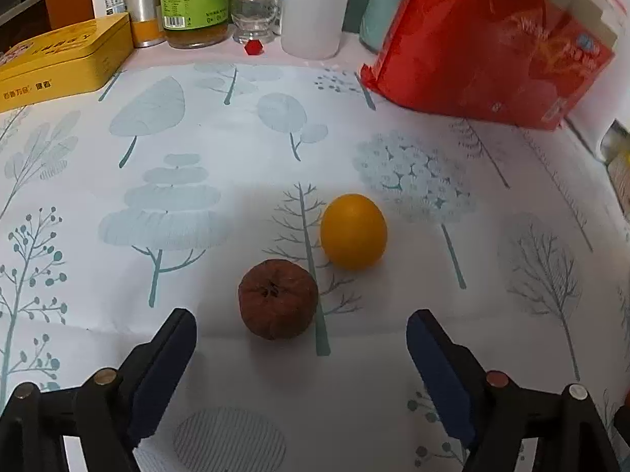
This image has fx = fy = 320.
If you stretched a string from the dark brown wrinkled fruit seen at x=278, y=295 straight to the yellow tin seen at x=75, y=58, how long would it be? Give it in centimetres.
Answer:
27.5 cm
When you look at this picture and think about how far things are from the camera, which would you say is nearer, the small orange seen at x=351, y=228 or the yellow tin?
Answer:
The small orange
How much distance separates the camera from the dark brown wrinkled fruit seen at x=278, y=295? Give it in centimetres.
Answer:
11.5 cm
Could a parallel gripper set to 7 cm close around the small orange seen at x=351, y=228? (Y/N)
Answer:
Y
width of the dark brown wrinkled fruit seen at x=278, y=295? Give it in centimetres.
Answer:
3.0 cm
